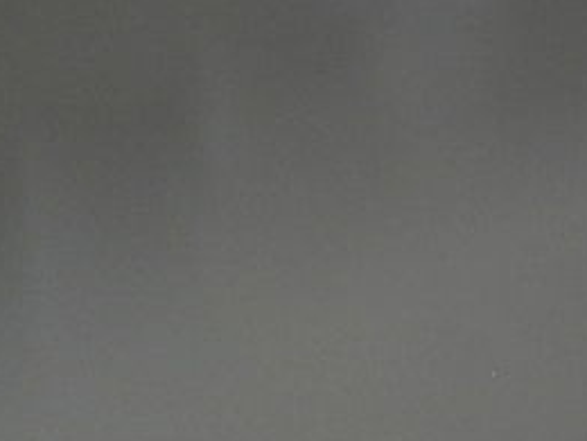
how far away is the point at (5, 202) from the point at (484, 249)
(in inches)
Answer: It's about 6 inches.
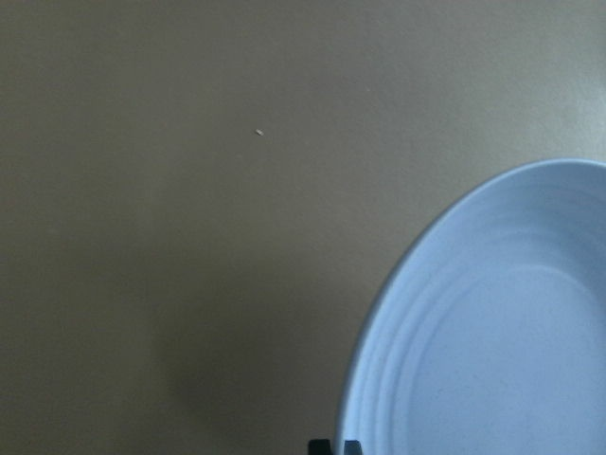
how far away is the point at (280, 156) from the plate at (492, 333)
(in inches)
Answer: It's about 5 inches.
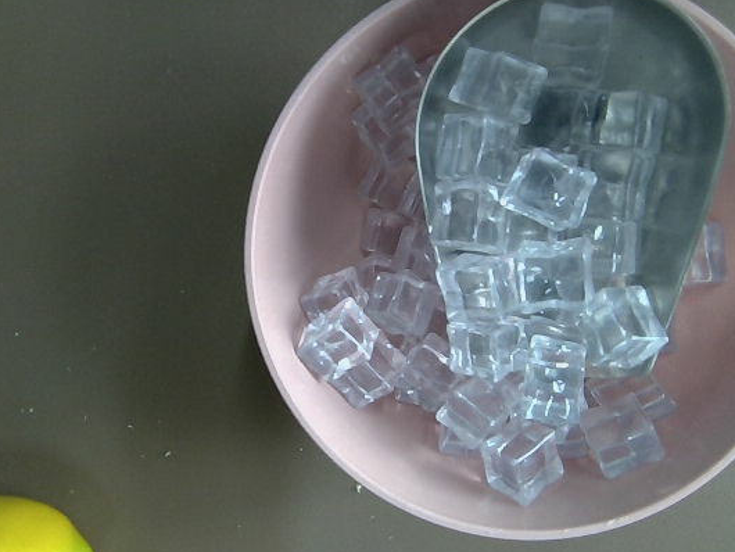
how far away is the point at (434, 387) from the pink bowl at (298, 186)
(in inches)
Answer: It's about 4 inches.
